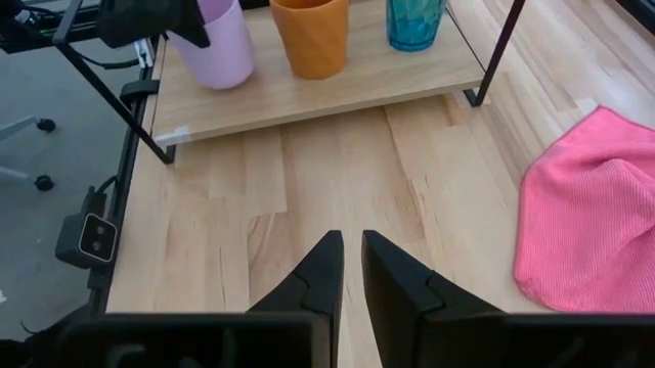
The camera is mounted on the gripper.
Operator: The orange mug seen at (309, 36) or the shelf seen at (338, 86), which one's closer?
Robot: The orange mug.
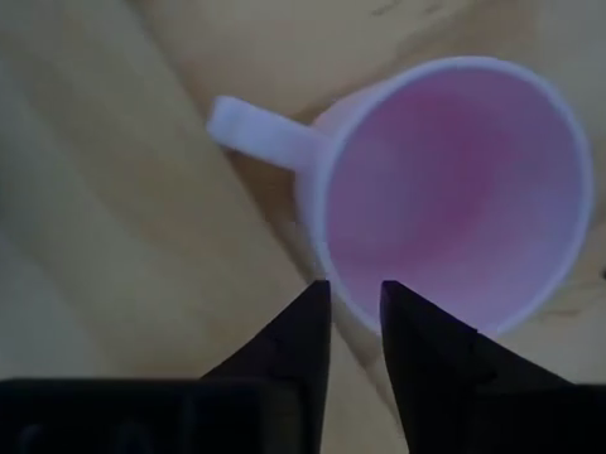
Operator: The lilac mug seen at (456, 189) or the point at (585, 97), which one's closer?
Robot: The lilac mug seen at (456, 189).
